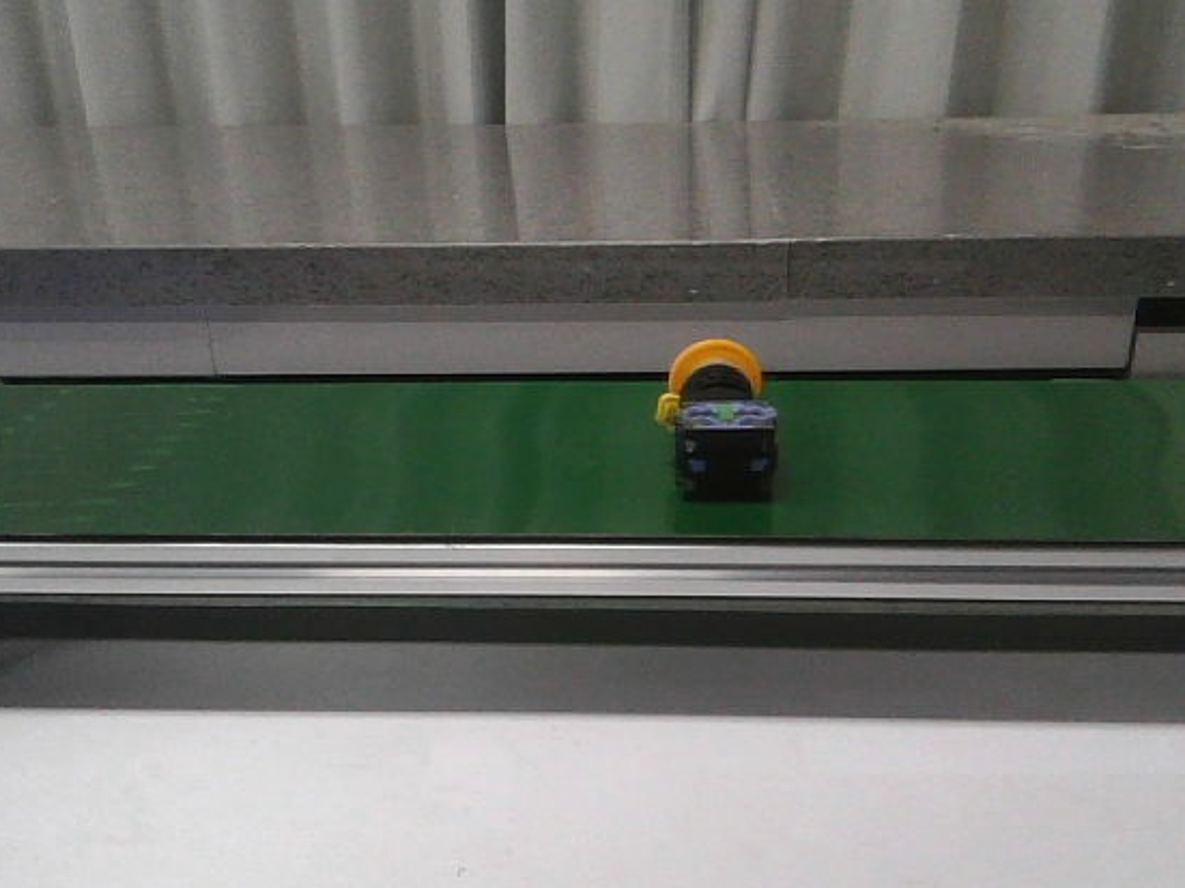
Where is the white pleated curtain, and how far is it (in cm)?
(20, 48), 126.1 cm
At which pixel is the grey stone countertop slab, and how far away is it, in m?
(155, 216), 1.315 m
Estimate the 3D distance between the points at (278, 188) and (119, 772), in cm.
107.4
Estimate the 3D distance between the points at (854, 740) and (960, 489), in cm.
9.8
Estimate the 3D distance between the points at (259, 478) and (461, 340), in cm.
30.6
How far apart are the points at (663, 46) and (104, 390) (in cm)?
87.6
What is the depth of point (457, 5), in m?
1.21
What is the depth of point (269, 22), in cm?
123.8
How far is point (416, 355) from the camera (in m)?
0.70
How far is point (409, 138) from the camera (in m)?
1.29
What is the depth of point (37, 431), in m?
0.45
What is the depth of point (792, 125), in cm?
122.2
